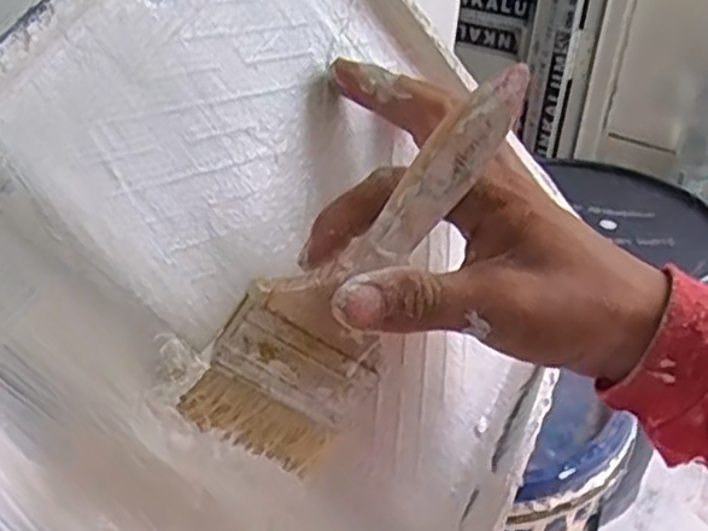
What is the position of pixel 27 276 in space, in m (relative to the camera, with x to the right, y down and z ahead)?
(-0.118, 0.004, 0.297)

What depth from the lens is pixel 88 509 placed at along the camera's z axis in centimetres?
32.4

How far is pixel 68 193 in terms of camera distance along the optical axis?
292 mm

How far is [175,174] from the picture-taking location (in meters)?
0.318

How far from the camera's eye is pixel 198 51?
329 millimetres

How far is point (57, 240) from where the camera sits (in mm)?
291

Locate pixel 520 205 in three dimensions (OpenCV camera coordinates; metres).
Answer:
(0.062, -0.022, 0.311)

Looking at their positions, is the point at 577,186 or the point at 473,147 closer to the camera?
the point at 473,147

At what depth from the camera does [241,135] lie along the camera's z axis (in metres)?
0.340

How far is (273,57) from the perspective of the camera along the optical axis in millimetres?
355

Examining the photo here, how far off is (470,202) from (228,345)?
0.344 ft

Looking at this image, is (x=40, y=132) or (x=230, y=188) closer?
(x=40, y=132)

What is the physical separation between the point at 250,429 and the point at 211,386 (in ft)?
0.076

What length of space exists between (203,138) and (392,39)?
0.402 ft

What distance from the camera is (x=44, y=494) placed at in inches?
12.41

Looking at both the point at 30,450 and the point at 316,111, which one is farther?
the point at 316,111

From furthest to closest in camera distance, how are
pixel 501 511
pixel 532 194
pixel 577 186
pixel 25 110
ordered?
1. pixel 577 186
2. pixel 501 511
3. pixel 532 194
4. pixel 25 110

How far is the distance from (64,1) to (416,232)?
0.143m

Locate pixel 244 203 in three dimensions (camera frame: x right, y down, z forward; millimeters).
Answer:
(-45, -25, 337)

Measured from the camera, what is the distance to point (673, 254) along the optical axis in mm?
920

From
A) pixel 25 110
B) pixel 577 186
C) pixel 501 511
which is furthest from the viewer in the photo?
pixel 577 186

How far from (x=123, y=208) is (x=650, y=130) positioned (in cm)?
171.4

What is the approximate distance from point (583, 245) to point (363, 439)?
12.4 cm
